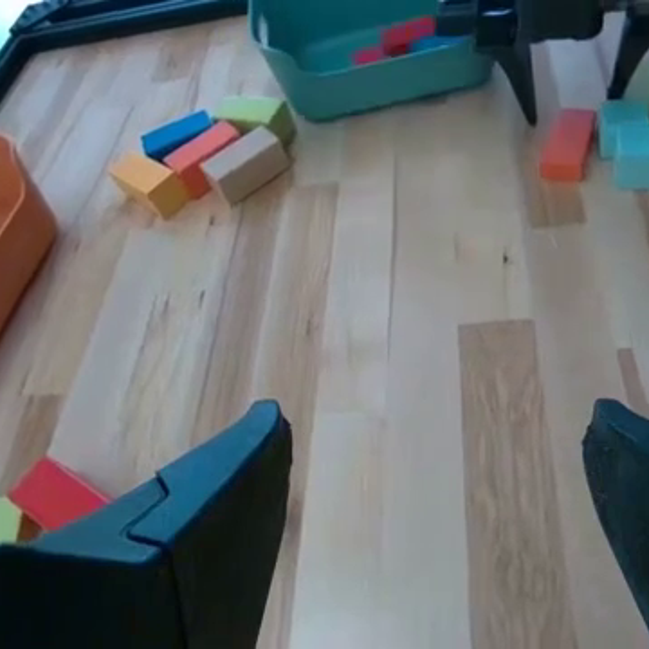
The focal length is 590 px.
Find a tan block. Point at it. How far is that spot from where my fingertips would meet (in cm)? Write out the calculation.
Where the fingertips would meet: at (436, 431), depth ≈ 11.0 cm
Tan block: at (251, 163), depth ≈ 46.0 cm
Forward = object depth - fingertip depth = 46.0 - 11.0 = 35.0 cm
Right of the fingertips ≈ -11.3 cm
Down from the fingertips ≈ -15.0 cm
Distance = √(forward² + right² + down²) = √(35.0² + (-11.3)² + (-15.0)²) = 39.7 cm
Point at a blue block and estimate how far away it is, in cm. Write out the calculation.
Location: (163, 141)
Edge pixels: (145, 151), (211, 121)
Apparent span = √((211 - 145)² + (151 - 121)²) = 72 px
Real span ≈ 6.0 cm
Distance from the camera = focal length × real span / apparent span = 590 × 6.0 / 72 = 49.2 cm
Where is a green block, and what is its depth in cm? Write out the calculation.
Location: (246, 110)
Edge pixels: (218, 106), (294, 125)
Apparent span = √((294 - 218)² + (125 - 106)²) = 78 px
Real span ≈ 7.0 cm
Distance from the camera = focal length × real span / apparent span = 590 × 7.0 / 78 = 52.9 cm
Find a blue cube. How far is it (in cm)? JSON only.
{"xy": [622, 110], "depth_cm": 41.1}
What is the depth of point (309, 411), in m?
0.355
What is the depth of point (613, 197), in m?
0.408
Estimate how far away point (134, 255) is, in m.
0.464
